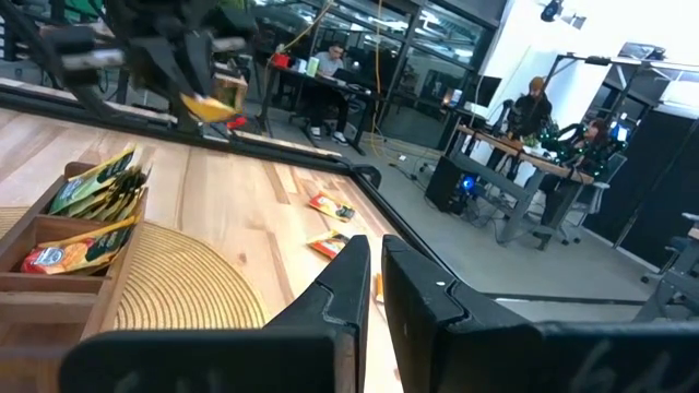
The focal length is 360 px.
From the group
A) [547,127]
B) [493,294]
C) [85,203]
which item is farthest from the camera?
[547,127]

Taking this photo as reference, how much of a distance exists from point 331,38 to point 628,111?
363.5 centimetres

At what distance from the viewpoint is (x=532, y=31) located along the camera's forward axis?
4.385 metres

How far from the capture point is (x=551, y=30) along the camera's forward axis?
4.300 meters

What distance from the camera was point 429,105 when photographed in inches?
187.44

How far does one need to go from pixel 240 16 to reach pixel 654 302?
323.8 centimetres

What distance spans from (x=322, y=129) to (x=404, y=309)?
465.7cm

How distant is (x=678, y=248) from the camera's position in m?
3.154

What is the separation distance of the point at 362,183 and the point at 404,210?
2.596m

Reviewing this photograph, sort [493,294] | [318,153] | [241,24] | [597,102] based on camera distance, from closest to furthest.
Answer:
[241,24] < [318,153] < [493,294] < [597,102]

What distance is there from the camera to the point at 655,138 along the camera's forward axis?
4.150m

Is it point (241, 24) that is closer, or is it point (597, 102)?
point (241, 24)

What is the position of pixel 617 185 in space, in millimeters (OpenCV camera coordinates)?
(3428, -131, 4453)

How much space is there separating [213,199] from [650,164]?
528.3cm

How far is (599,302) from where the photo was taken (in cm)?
283.1

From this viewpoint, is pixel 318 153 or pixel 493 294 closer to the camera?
pixel 318 153

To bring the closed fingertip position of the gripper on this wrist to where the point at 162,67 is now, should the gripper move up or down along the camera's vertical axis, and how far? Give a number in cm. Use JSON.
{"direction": "up", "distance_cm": 13.2}

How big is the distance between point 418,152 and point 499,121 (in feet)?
4.935

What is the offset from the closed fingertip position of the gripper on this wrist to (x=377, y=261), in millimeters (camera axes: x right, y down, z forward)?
(33, 75, 396)

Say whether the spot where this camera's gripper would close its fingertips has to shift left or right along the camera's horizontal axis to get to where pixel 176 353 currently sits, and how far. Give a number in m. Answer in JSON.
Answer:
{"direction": "left", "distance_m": 0.027}

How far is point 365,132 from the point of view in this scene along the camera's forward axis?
15.561ft

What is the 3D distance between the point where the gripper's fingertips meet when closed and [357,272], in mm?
31

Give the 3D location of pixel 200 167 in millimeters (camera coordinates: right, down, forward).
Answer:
(-252, -48, 611)

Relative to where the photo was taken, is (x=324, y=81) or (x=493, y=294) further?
(x=324, y=81)

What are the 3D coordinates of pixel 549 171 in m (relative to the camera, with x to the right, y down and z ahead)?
(1.723, -0.199, 2.999)

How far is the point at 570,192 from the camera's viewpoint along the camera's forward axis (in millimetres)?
3339

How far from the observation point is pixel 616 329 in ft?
0.116
